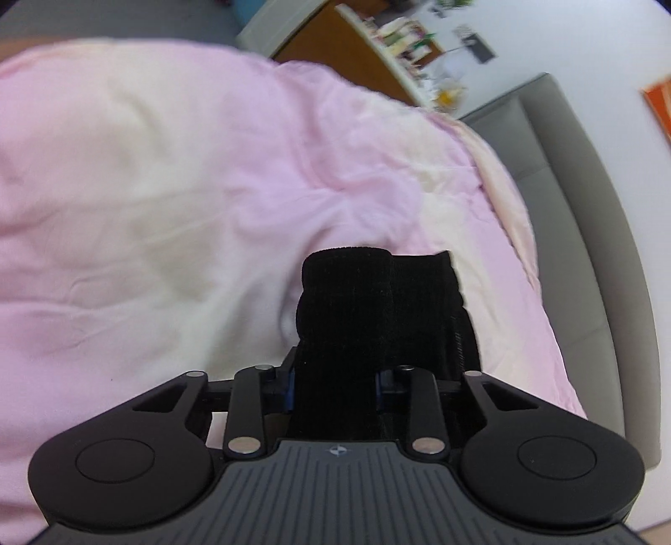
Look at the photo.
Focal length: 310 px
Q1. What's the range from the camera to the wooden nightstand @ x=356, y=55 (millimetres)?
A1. 967

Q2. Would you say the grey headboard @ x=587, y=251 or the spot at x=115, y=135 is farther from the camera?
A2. grey headboard @ x=587, y=251

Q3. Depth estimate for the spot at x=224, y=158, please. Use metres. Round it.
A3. 0.19

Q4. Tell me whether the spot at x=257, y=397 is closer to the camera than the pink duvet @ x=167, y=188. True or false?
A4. True.

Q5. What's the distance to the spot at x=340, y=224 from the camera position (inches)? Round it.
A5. 9

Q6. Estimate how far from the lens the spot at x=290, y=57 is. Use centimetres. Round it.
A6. 113

